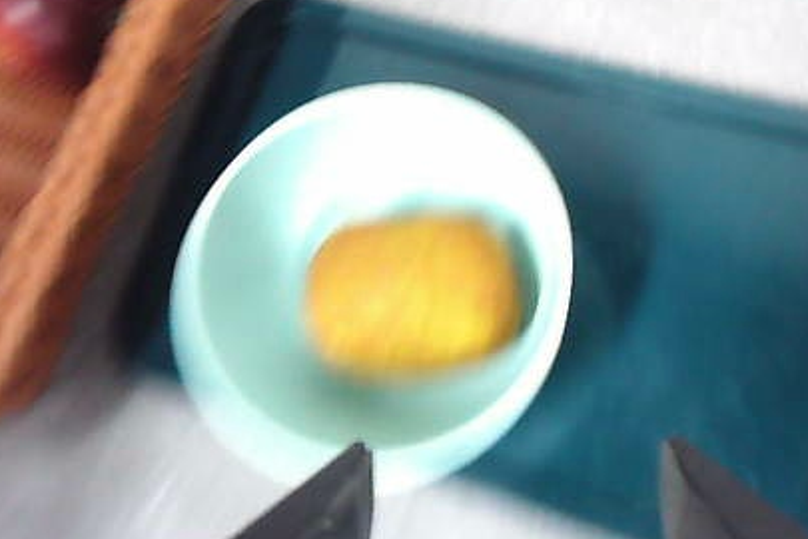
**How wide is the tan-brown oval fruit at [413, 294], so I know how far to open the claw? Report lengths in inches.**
2.7 inches

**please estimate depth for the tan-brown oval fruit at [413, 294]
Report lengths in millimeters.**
272 millimeters

